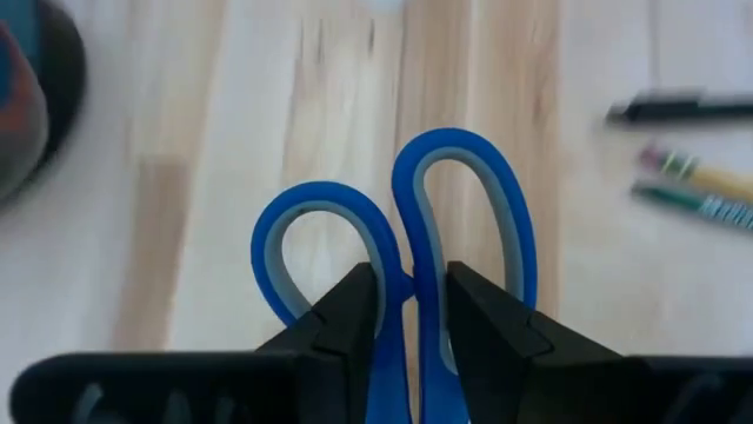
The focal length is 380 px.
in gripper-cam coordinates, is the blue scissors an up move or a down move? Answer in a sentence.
It's up.

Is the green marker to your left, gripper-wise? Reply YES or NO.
NO.

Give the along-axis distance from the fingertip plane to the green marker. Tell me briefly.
Close to 5.8 cm.

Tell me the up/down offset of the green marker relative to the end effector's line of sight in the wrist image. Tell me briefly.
Roughly 0.2 cm up.

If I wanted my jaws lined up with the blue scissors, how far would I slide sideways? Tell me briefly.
Best guess: 0.7 cm right.

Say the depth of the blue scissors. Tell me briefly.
9.7 cm from the camera.

